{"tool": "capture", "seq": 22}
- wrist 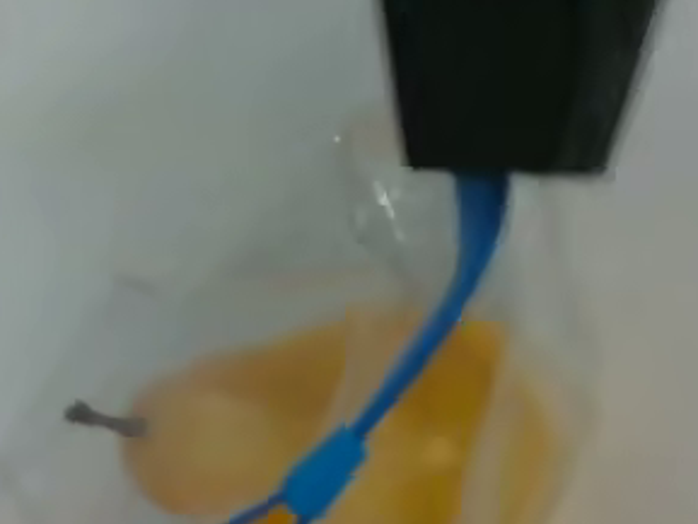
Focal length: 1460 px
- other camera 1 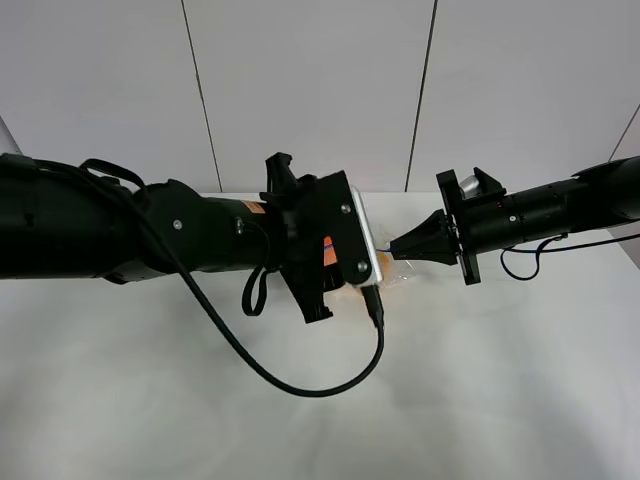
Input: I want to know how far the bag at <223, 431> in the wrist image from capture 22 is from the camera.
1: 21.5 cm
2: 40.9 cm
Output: 2
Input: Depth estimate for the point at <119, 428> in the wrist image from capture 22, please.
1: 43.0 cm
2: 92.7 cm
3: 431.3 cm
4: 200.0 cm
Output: 1
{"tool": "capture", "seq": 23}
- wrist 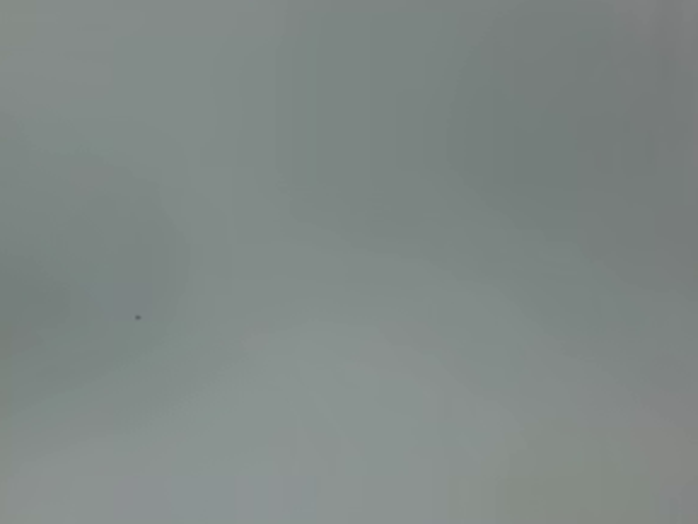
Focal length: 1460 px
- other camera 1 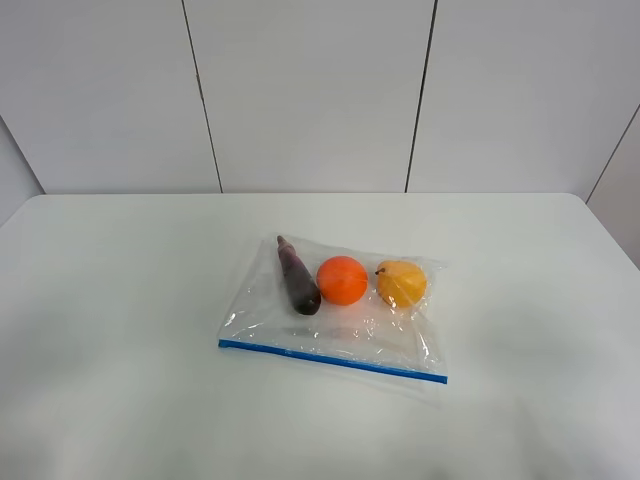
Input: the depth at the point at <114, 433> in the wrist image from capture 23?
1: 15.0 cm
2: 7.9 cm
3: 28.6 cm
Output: 3
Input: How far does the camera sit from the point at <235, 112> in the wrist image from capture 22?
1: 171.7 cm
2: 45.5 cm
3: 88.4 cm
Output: 2
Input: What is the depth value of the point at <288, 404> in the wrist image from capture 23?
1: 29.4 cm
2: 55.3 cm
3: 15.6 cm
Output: 1
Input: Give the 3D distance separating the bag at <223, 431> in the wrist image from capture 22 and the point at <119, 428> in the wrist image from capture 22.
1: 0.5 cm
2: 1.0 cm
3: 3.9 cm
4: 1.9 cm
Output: 3
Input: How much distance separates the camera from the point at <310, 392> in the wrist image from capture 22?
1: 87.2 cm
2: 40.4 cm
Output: 2
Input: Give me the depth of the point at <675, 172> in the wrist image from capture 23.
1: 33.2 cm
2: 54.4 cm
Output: 1
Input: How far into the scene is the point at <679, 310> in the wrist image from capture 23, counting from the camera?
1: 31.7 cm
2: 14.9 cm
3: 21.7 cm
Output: 1
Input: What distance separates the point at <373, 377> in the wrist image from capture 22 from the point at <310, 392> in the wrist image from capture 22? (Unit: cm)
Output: 1.9 cm.
